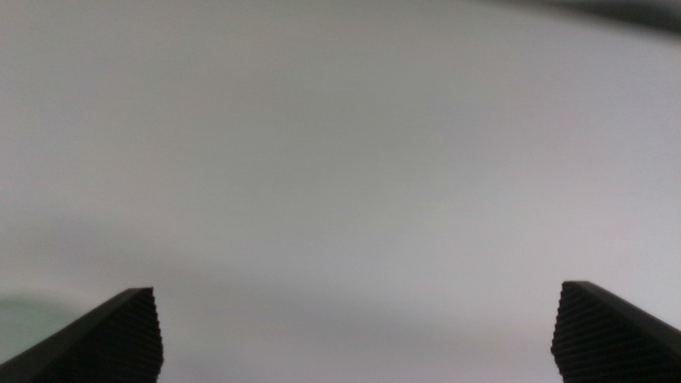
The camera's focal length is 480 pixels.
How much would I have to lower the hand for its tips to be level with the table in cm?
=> 18.6 cm
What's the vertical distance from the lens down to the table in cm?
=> 30.8 cm
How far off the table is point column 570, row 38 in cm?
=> 0.0 cm
